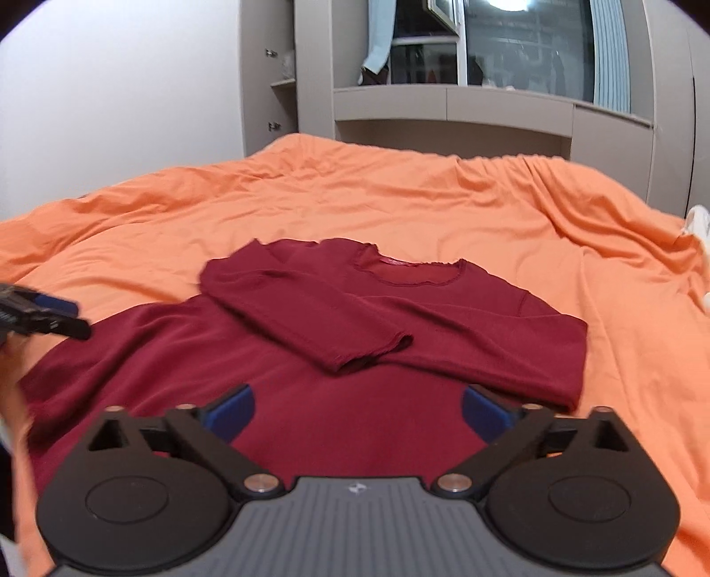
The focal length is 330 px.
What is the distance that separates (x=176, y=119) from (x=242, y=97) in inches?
20.04

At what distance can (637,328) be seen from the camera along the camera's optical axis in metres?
0.27

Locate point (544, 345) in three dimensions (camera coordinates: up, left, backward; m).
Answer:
(-0.038, -0.185, -0.288)

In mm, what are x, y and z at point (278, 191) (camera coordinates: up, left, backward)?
(363, 249, -961)

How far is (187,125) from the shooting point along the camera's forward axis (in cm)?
147.7

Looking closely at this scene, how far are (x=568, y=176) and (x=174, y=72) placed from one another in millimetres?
1926

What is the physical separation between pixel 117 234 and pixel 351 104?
5.224ft

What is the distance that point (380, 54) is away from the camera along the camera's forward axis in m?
1.66

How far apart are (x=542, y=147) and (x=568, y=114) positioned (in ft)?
0.87

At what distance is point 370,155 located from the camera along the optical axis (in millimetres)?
1120

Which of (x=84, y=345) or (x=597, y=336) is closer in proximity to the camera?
(x=84, y=345)

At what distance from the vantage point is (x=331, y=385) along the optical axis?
0.25 metres

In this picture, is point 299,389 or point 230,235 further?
point 230,235

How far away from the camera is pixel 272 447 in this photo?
0.19m

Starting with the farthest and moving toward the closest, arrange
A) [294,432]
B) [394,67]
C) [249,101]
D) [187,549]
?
[394,67]
[249,101]
[294,432]
[187,549]

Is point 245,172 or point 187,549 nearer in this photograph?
point 187,549

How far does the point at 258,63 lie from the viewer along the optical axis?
66.13 inches

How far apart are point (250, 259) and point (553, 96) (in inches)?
64.40

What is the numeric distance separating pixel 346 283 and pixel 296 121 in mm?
2290

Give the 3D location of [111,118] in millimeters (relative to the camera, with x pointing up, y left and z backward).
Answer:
(935, 1222, -1068)

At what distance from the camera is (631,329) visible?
279mm

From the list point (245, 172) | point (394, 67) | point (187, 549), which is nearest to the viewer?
point (187, 549)

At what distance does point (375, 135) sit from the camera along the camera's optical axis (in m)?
1.86
